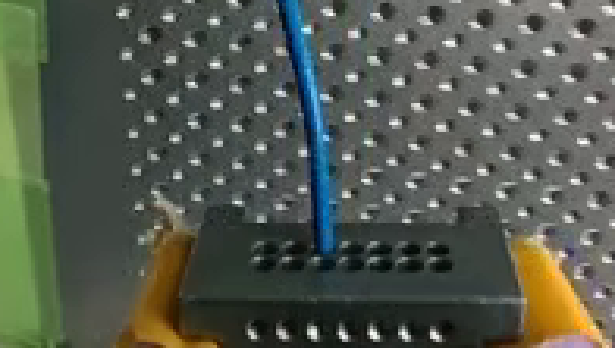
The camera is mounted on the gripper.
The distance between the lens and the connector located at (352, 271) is 12.2 centimeters.
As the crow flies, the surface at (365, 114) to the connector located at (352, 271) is 28.8 centimeters.
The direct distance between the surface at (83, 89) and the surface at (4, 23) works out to 4.3 centimeters.
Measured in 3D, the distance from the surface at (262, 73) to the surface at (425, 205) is 9.5 centimeters.
